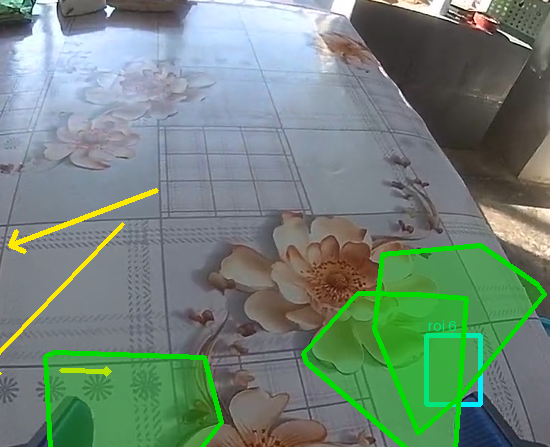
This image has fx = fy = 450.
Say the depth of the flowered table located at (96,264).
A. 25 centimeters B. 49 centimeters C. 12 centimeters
A
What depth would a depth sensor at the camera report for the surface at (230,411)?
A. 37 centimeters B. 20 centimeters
B
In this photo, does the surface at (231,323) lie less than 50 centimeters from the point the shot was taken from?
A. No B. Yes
B
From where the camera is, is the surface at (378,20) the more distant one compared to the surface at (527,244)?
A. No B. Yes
A
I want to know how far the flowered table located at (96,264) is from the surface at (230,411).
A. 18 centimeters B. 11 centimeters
B
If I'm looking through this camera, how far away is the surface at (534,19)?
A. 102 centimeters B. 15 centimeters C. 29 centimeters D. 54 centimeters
A
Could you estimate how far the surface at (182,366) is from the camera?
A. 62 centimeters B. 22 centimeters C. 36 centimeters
B
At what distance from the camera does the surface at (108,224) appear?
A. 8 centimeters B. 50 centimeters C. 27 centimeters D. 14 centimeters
C
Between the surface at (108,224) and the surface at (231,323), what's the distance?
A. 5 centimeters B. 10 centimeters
B
